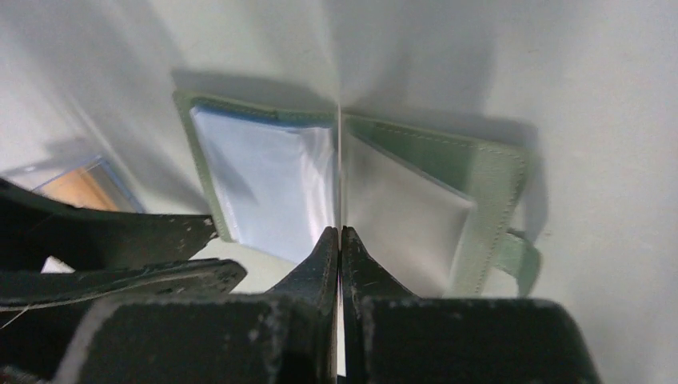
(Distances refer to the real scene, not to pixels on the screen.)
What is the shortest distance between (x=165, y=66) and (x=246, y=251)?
0.403ft

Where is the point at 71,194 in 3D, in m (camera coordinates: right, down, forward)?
(-0.203, 0.001, 0.255)

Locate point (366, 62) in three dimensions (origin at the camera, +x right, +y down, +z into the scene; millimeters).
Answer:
(9, -47, 124)

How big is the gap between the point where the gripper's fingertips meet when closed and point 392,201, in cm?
2.7

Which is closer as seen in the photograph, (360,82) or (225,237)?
(360,82)

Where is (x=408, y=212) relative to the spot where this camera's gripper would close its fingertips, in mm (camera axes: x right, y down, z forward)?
(30, -9, 4)

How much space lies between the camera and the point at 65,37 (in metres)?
0.176

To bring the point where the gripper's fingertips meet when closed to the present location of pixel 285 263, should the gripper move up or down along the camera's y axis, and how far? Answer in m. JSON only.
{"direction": "down", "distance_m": 0.028}

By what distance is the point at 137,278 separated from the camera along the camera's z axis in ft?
0.485

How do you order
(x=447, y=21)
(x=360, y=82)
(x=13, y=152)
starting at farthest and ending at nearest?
(x=13, y=152)
(x=360, y=82)
(x=447, y=21)

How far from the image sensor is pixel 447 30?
0.108 metres

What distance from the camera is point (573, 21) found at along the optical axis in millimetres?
95

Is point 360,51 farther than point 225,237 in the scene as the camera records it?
No

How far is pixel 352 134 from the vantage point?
142 millimetres

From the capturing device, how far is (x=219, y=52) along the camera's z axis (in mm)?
146

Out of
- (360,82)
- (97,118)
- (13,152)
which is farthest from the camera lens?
(13,152)

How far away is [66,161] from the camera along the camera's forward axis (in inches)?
10.07

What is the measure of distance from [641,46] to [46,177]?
0.382 m

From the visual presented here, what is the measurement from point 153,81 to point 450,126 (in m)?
0.145

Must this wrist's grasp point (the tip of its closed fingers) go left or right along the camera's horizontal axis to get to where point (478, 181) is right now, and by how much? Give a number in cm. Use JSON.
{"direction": "right", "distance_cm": 5.3}

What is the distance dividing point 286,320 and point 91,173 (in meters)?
0.280

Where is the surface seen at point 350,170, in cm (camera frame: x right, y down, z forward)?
(0.4, -1.0, 15.3)

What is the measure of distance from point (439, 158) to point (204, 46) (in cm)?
11.0

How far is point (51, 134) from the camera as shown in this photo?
0.790ft

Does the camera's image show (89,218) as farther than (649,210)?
Yes

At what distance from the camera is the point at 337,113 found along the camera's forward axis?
0.141 m

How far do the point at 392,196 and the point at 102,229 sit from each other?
16.2 cm
